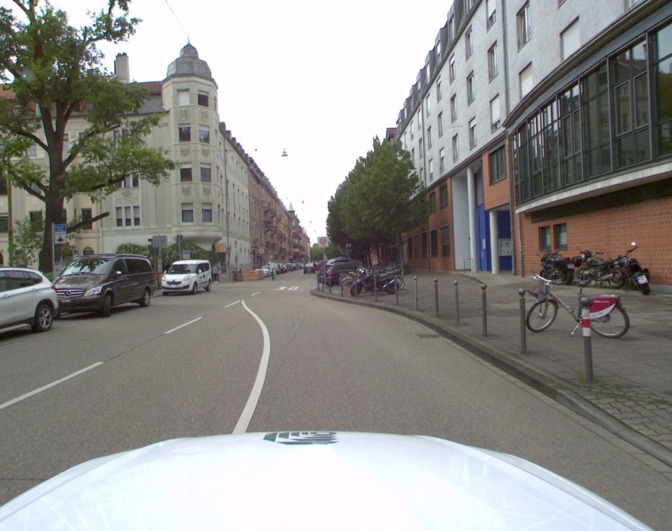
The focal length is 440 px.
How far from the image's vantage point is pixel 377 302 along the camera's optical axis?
52.5 feet

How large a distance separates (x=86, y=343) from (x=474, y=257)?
2854 centimetres

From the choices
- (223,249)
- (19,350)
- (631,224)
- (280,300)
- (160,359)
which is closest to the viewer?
(160,359)

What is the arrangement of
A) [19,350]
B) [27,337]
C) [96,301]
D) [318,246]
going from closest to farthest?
[19,350]
[27,337]
[96,301]
[318,246]

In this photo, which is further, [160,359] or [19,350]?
[19,350]

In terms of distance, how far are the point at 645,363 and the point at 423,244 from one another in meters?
38.3

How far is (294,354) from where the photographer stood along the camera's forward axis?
7548 mm

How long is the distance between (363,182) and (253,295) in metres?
15.6

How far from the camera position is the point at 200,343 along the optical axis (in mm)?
8739

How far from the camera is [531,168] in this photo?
61.8 ft

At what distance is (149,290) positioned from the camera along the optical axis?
55.0 ft

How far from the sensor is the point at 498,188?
80.9 feet

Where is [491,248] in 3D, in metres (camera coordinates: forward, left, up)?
(27.72, -9.13, 0.98)

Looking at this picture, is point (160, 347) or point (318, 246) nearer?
point (160, 347)

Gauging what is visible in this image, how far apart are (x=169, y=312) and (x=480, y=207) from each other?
24039mm

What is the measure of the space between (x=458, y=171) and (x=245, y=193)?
1394 inches

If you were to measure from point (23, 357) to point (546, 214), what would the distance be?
19321mm

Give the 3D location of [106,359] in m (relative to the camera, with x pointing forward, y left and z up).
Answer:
(7.22, 3.92, -1.58)

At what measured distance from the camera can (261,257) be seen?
7342cm

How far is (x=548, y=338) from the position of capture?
25.4 feet

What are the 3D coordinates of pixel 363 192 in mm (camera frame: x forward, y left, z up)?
(34565, -1996, 5553)

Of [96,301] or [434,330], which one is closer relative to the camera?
[434,330]

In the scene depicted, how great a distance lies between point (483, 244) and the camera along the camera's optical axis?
29.2m
